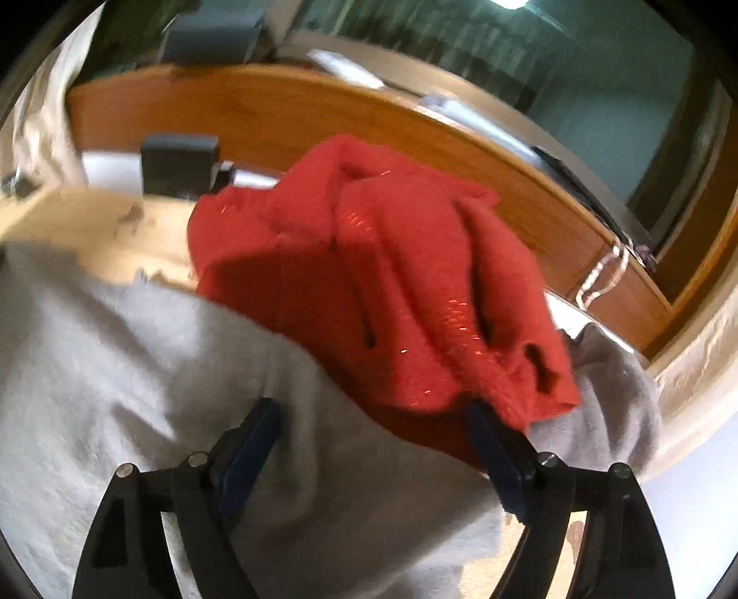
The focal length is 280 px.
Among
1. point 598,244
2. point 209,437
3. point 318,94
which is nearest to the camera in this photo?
point 209,437

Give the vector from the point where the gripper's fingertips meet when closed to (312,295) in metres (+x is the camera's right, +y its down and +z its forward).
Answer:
(-0.031, -0.049, 0.005)

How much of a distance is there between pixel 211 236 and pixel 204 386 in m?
0.116

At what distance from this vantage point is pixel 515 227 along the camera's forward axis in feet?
0.863

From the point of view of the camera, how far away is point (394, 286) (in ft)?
0.405

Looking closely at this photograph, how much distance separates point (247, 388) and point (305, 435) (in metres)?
0.037

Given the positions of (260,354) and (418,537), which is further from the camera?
(260,354)

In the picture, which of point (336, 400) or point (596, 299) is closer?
point (336, 400)

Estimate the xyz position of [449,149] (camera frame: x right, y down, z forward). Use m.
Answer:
(0.070, -0.158, 0.217)

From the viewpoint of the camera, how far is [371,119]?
0.204m

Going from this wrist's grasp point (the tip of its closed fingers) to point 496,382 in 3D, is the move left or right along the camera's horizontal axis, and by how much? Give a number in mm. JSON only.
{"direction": "right", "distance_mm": 47}

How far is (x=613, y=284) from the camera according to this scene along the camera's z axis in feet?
0.949

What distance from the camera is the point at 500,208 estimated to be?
0.824 feet

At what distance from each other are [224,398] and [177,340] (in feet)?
0.144

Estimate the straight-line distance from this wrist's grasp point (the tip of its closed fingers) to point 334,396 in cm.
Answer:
2.2

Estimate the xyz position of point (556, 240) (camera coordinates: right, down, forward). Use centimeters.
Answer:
(20.9, -9.4, 26.4)

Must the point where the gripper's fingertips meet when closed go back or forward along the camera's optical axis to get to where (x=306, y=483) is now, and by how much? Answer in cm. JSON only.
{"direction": "back", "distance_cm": 3.0}

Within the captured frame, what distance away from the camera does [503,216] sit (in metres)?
0.257

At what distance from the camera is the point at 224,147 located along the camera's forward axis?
224mm

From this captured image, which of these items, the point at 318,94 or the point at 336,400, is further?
the point at 318,94

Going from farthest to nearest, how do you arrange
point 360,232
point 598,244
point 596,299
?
1. point 596,299
2. point 598,244
3. point 360,232

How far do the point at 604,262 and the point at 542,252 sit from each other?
0.102 m

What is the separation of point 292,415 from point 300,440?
0.011m

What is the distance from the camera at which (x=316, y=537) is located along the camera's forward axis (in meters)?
0.085

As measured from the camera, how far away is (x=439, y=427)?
0.111 m

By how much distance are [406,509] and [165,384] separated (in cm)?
12.6

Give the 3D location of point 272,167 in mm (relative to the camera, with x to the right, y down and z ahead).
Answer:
(-102, -158, 243)
